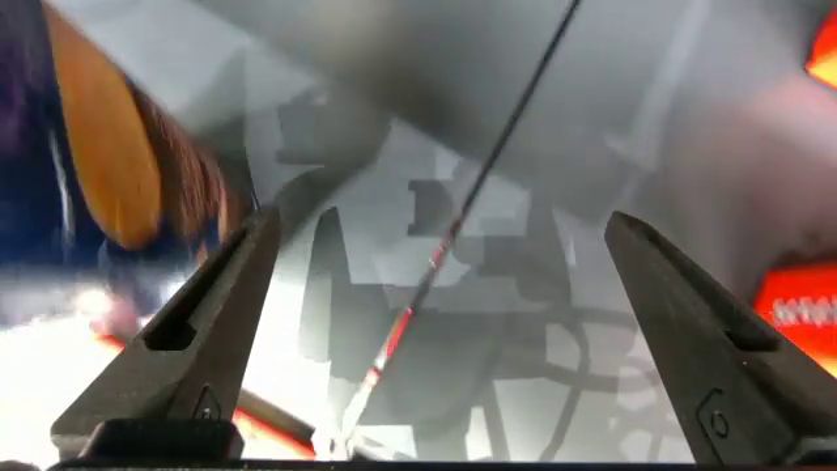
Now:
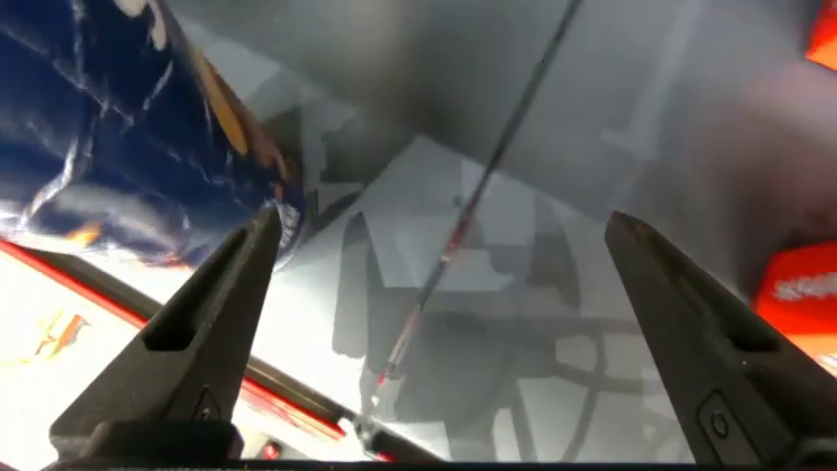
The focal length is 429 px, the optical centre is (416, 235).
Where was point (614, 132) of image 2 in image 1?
[614, 137]
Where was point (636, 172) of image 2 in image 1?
[635, 179]
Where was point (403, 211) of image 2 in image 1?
[392, 206]
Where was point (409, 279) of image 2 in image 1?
[395, 278]
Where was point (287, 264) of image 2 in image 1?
hidden
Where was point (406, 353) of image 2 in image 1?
[388, 359]
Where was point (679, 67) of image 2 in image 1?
[683, 74]
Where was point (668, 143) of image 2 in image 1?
[669, 151]
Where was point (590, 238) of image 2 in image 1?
[586, 246]
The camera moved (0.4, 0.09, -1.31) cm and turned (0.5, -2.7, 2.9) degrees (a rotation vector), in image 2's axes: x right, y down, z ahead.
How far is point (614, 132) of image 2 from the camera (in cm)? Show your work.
Match in image 1: (614, 137)
Lens distortion: small
Corrected for the turn = (614, 137) rotated by (-0.5, 2.7, -2.9) degrees = (633, 128)
Parallax in x = 633 − 614 = 19 px
Pixels from centre = 633 − 416 = 217 px
Depth = (focal length × move right − pixels from centre × move ahead) / parallax = (429 × 0.4 − 217 × (-1.31)) / 19 = (171.6 − (-284.27)) / 19 = 455.87 / 19 = 24.0 cm
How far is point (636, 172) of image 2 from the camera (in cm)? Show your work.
Match in image 1: (635, 179)
Lens distortion: small
Corrected for the turn = (635, 179) rotated by (-0.5, 2.7, -2.9) degrees = (658, 170)
Parallax in x = 658 − 636 = 22 px
Pixels from centre = 658 − 416 = 242 px
Depth = (focal length × move right − pixels from centre × move ahead) / parallax = (429 × 0.4 − 242 × (-1.31)) / 22 = (171.6 − (-317.02)) / 22 = 488.62 / 22 = 22.2 cm
